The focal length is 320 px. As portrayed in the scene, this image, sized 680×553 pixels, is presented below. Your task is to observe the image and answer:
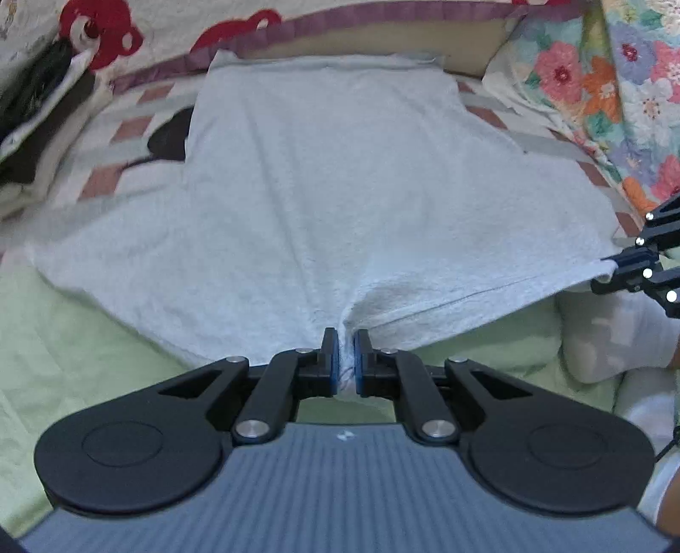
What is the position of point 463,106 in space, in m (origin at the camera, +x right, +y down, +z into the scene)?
(0.216, -0.289, 0.501)

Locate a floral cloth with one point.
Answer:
(616,85)

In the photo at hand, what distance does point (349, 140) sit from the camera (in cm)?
39.0

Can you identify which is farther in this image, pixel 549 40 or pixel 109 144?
pixel 549 40

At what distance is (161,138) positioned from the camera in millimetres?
384

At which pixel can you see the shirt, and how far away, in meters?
[323,187], 0.332 meters

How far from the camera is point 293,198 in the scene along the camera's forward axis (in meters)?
0.320

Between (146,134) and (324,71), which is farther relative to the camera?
(324,71)

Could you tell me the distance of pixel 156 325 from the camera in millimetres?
225

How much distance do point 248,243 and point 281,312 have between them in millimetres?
79

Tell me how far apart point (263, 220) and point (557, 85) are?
0.752 m

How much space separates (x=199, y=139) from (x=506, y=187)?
1.351 feet

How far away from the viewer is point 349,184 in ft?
1.113

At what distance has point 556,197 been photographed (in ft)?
1.223

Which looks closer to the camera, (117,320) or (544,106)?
(117,320)

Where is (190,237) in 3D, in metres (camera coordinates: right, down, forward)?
(-0.150, -0.026, 0.281)

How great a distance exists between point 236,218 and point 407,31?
551mm

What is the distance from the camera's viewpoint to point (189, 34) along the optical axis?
1.518 ft

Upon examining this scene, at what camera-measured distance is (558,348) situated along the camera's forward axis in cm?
23.2
